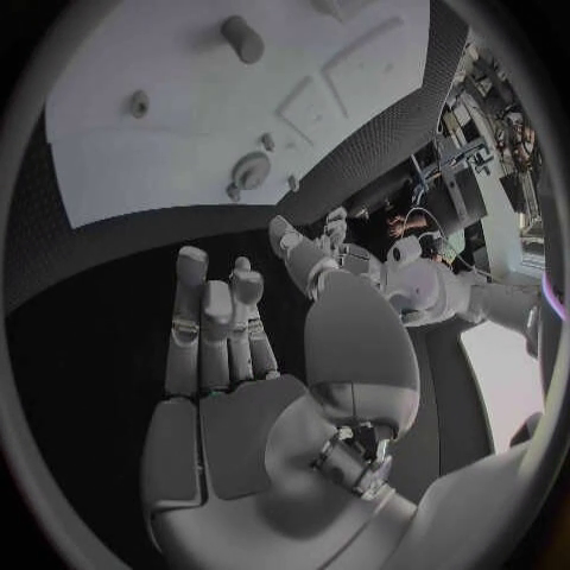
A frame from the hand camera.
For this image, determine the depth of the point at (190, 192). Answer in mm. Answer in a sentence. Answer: The estimated depth of the point at (190, 192) from the camera is 194mm.
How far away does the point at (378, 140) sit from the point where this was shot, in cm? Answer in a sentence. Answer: Along the camera's viewing axis, the point at (378, 140) is 28.5cm out.
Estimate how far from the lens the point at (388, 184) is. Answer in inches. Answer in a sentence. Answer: The camera sees the point at (388, 184) at a depth of 41.6in.
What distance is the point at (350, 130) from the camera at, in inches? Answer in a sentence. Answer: The distance from the camera to the point at (350, 130) is 8.8in.
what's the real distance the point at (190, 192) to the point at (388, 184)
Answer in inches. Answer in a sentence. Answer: distance from the point at (190, 192) to the point at (388, 184) is roughly 57.5in
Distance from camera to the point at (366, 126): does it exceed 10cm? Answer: yep
